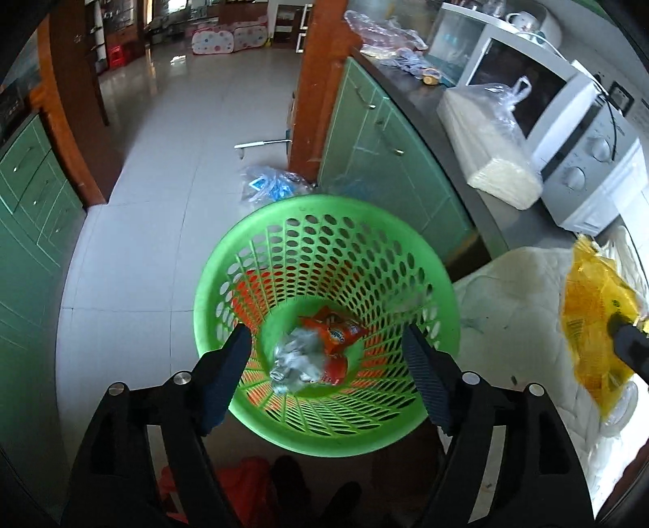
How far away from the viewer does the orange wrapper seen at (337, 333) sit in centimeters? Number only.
39.6
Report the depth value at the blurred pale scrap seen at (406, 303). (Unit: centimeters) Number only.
31.9
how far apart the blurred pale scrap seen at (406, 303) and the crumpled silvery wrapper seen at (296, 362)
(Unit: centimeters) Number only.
18.9
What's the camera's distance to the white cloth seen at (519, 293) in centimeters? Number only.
20.8
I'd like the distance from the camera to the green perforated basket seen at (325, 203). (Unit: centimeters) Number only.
28.4
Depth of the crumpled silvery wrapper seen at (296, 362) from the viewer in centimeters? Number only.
36.6
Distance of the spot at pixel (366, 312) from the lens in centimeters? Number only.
41.1
